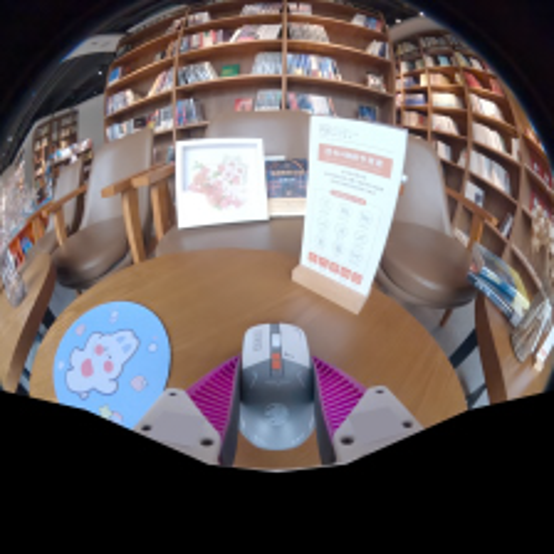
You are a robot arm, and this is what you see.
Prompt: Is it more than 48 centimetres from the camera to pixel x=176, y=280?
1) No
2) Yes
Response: 1

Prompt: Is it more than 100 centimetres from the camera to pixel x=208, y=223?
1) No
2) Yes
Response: 1

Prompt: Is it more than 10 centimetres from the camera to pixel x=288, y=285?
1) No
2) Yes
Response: 2

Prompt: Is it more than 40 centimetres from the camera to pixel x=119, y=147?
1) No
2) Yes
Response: 2

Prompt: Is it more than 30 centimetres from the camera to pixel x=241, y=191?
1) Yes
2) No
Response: 1

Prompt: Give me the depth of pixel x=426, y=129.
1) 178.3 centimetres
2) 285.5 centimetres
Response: 1

